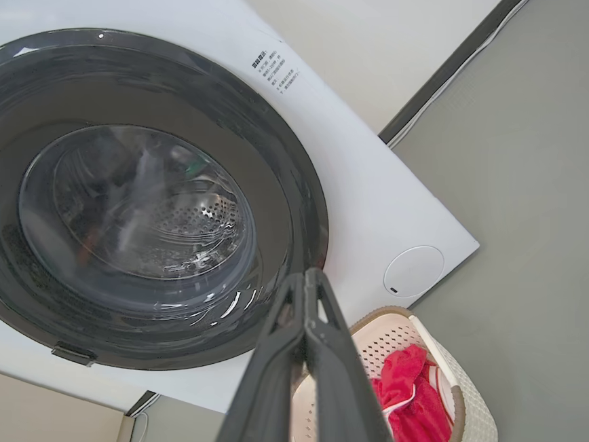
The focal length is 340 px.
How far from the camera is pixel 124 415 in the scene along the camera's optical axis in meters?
1.34

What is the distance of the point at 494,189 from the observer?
60.3 centimetres

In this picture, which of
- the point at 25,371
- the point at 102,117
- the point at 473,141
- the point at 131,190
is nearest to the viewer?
the point at 102,117

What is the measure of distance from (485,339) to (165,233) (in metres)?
0.50

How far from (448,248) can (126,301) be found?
52.6cm

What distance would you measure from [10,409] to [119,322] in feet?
3.46

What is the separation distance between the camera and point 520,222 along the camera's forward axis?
0.54 meters

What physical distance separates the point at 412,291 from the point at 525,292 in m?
0.17

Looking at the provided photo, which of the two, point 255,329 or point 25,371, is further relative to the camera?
point 25,371

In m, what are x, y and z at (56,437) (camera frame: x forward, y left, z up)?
(1.170, 0.849, -0.774)

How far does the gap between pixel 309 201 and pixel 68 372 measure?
1.28 meters

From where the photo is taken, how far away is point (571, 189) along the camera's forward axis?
495mm

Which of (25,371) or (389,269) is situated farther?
(25,371)

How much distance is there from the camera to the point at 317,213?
44.6 cm

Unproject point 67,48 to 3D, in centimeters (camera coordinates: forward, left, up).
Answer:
(31.3, 21.3, 16.2)

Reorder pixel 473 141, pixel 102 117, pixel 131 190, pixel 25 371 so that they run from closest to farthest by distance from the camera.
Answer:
pixel 102 117
pixel 131 190
pixel 473 141
pixel 25 371

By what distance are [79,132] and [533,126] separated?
72.5cm

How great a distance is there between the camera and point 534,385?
40.9 centimetres

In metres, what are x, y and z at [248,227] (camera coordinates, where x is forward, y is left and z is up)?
(0.486, 0.066, -0.011)

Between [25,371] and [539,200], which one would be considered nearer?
[539,200]

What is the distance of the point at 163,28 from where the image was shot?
1.143ft

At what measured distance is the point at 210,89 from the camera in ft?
1.16

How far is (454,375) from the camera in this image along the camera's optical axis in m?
0.37
